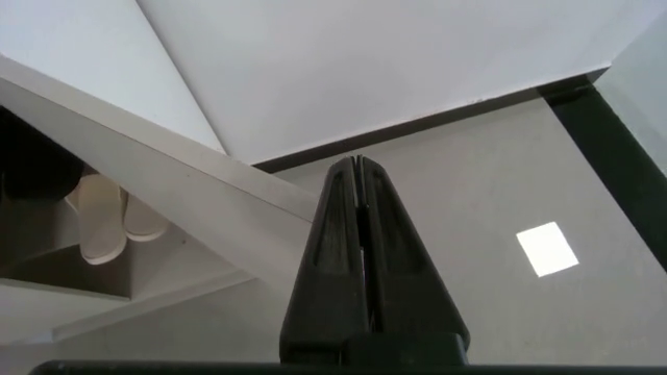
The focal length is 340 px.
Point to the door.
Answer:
(178, 166)

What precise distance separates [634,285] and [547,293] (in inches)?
9.74

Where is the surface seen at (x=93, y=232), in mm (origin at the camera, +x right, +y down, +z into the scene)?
(-423, 85, 605)

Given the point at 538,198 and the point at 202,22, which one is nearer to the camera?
the point at 202,22

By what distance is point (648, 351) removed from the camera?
88.2 centimetres

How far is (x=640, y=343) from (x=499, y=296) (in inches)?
14.68

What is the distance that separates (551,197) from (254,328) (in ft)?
3.098

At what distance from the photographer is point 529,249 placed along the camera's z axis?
97.3 centimetres

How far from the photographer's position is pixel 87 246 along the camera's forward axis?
1.973 feet

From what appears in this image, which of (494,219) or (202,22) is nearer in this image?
(202,22)

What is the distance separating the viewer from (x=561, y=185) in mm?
1033

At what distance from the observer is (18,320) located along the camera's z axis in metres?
0.667

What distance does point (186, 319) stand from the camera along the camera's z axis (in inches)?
35.67

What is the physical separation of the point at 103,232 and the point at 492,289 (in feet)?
3.073

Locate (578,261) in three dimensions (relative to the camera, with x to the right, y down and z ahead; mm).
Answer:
(708, 218, 957)

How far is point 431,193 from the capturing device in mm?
1033

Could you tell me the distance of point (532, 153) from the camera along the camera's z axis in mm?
1069
